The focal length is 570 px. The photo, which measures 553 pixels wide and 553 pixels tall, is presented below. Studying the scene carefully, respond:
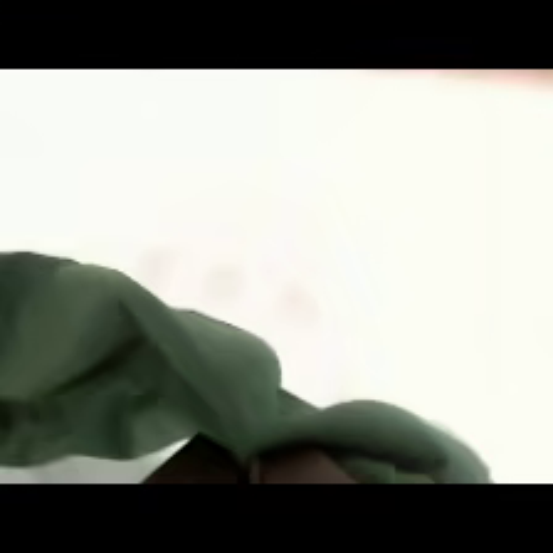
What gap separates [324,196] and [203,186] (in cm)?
12.0

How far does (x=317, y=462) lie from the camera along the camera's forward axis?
14.3 centimetres

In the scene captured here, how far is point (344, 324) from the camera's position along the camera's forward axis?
0.49 m

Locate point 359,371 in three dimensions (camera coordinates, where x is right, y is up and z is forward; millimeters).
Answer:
(101, -55, 481)

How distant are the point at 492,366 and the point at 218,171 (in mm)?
307

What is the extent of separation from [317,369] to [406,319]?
8.6 cm

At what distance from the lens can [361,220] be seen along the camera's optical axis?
51.0cm

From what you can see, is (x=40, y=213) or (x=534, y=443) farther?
(x=40, y=213)

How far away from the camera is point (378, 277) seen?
1.620 feet

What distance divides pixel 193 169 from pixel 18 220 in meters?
0.19

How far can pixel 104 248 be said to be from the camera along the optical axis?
570mm

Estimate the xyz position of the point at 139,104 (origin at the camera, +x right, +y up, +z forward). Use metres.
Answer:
(-0.107, 0.215, 0.601)

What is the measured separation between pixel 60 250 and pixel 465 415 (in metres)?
0.41

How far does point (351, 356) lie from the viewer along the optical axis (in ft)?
1.59

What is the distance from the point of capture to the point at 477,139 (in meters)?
0.50

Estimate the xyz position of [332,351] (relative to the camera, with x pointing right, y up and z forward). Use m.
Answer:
(0.080, -0.039, 0.490)

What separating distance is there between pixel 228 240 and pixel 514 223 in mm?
249

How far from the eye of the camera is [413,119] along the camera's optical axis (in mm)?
516

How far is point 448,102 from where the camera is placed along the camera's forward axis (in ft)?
1.67
